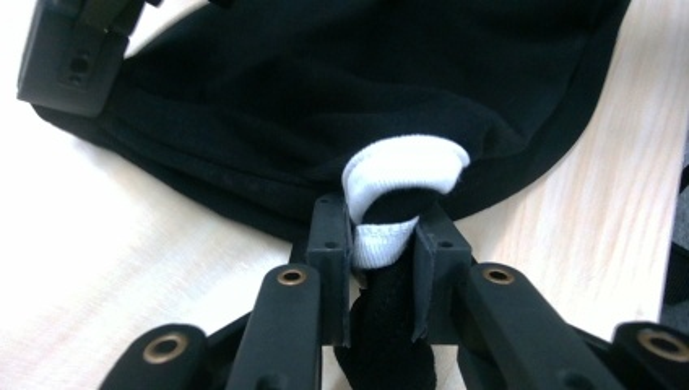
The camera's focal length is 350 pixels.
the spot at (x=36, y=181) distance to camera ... 14.1 centimeters
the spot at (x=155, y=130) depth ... 13.0 centimeters
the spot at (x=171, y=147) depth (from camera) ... 12.9 centimeters
